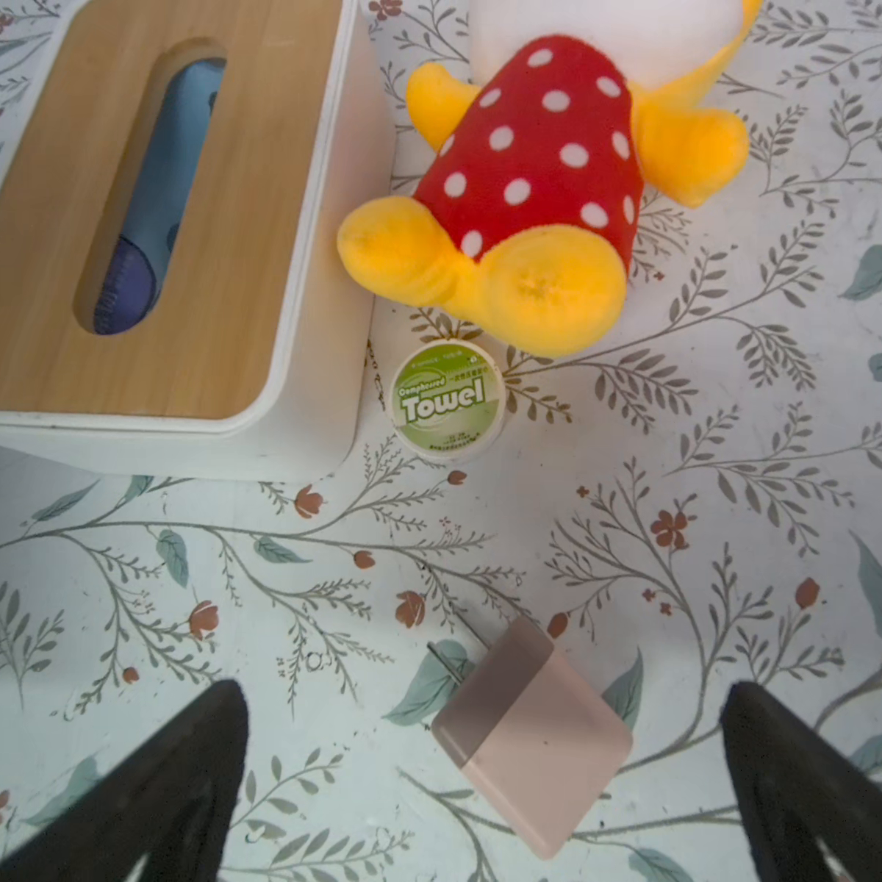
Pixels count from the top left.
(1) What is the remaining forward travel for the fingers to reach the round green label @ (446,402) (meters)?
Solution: 0.111 m
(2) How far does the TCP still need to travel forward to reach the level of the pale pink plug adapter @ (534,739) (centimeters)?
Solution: 2.7 cm
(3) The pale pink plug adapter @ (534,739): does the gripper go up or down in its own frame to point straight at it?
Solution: down
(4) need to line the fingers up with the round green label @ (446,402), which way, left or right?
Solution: left
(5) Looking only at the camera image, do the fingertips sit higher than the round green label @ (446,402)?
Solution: no
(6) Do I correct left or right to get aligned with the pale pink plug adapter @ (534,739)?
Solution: right
